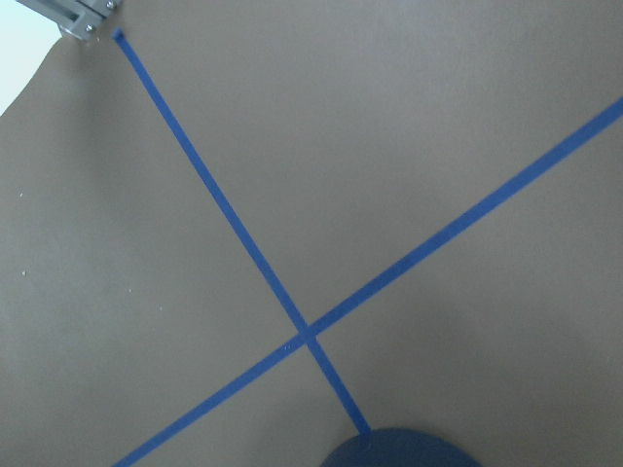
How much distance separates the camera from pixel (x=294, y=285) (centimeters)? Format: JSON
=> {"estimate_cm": 37.8}
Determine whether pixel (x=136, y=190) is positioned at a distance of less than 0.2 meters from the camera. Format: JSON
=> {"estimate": false}
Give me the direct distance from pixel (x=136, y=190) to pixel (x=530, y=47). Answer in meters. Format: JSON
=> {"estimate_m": 0.364}
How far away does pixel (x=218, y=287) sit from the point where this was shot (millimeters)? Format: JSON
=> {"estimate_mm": 404}
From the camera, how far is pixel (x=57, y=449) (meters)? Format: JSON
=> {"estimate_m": 0.460}
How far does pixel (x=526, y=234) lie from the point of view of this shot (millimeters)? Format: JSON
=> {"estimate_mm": 317}
